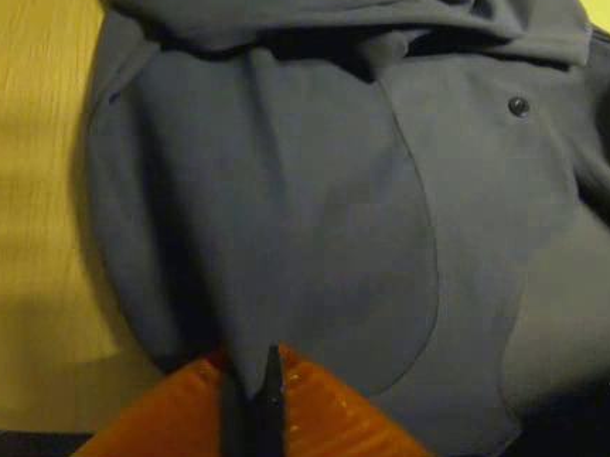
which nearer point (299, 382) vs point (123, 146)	point (299, 382)
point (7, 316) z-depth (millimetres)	151
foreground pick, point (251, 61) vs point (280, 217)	point (280, 217)
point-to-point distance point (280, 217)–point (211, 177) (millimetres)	32
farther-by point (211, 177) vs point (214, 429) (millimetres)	73
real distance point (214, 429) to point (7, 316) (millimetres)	110
